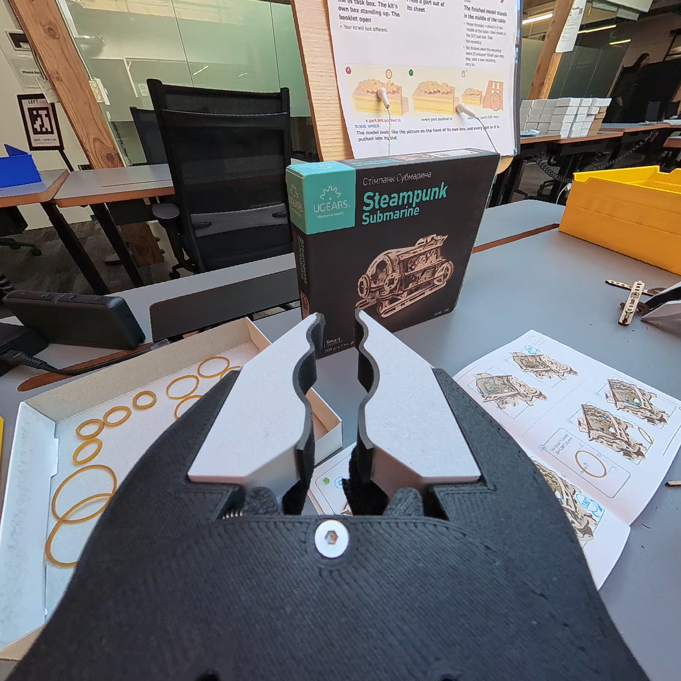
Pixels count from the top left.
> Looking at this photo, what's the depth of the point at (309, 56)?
30 centimetres.
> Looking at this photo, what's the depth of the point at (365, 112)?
33 centimetres.
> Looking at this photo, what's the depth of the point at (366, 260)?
25 centimetres.
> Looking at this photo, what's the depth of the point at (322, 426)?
23 centimetres.
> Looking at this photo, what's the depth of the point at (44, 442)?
22 centimetres.
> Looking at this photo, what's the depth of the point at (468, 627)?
4 centimetres.
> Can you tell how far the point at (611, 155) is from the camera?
340 centimetres.
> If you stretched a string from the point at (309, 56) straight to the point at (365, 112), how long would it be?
8 centimetres.
